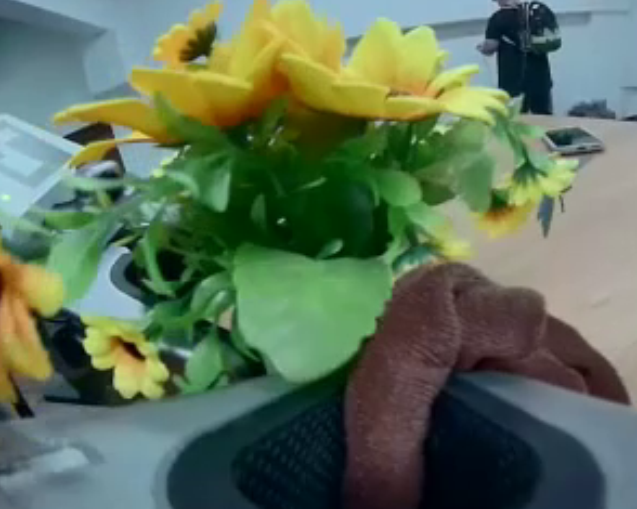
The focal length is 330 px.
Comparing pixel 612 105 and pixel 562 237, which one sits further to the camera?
pixel 612 105

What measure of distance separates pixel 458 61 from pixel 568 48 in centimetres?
147.5

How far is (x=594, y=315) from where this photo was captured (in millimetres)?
150

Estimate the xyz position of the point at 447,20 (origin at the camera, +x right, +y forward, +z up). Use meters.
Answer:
(1.178, 2.496, 2.280)

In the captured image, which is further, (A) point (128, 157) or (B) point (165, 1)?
(A) point (128, 157)

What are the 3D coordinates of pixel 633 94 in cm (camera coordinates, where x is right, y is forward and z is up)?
(405.2, 265.9, 199.6)

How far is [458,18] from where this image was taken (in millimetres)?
2478

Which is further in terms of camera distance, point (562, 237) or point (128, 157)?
point (128, 157)

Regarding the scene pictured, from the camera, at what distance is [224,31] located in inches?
102.28

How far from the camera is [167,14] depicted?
251.6 cm

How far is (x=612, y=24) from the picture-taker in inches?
90.95

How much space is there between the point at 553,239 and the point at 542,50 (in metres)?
2.683

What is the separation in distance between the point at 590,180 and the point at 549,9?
2.605 m

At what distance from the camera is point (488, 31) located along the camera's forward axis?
2087mm

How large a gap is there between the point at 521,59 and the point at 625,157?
2.480 meters

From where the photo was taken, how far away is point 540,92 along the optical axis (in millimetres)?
2145

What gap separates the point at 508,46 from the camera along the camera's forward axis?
2.026m

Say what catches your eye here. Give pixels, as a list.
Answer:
- brown cloth [447, 336]
